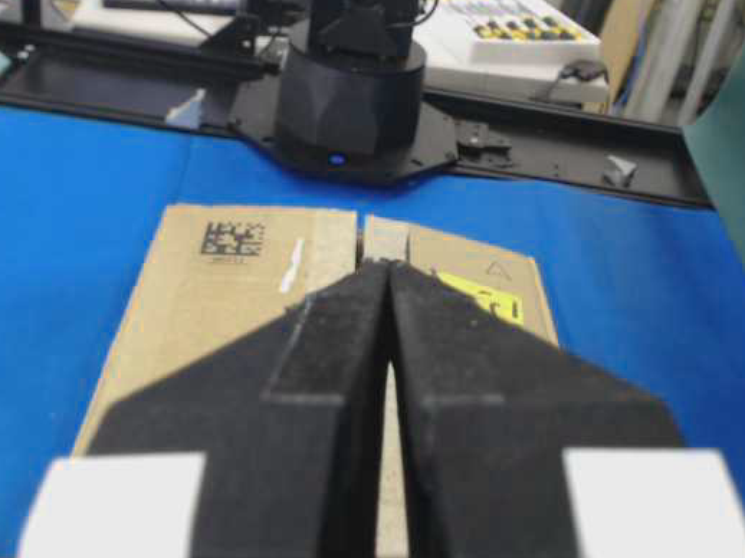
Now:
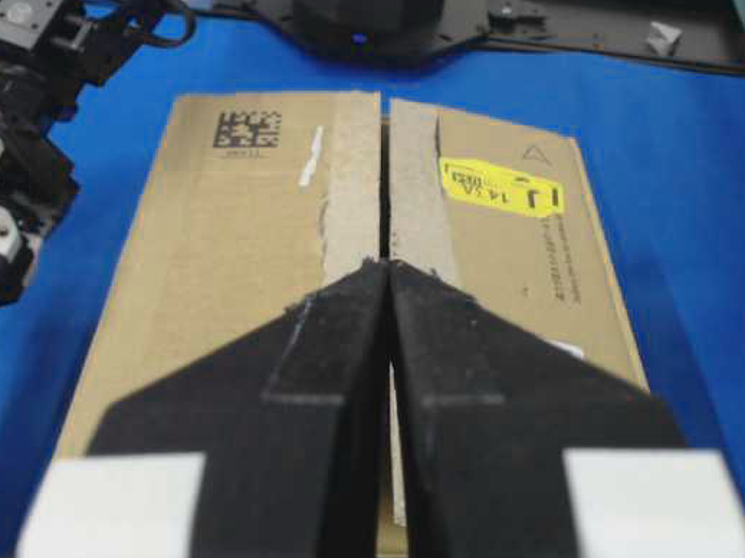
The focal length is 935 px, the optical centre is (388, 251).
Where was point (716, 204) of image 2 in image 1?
[666, 325]
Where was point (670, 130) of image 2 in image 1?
[624, 255]
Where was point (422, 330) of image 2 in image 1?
on the gripper
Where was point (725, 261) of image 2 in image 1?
[674, 377]
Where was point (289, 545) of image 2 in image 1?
on the gripper
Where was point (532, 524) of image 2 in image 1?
on the gripper
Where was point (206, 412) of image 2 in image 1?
on the gripper
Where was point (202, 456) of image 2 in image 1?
on the gripper
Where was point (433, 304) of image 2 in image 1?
on the gripper
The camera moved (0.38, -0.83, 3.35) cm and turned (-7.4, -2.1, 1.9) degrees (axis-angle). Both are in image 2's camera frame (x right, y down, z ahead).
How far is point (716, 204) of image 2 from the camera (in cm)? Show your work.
Same point in image 1: (666, 325)
Lens distortion: small
With the camera's turn undone = (666, 325) rotated by (7.4, 2.1, -1.9) degrees = (704, 194)
Shift in x = 704 - 716 = -12 px
Pixels from centre = 704 - 388 = 316 px
Depth = (focal length * move right - pixels from centre * move ahead) / shift = (935 * 0.38 - 316 * 3.35) / (-12) = (355.3 - 1058.6) / (-12) = -703.3 / (-12) = 58.6 cm
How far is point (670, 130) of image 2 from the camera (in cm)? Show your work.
Same point in image 1: (624, 255)
Lens distortion: small
With the camera's turn undone = (624, 255) rotated by (7.4, 2.1, -1.9) degrees = (661, 124)
Shift in x = 661 - 670 = -9 px, too small to triangulate
Depth ≈ 65.9 cm
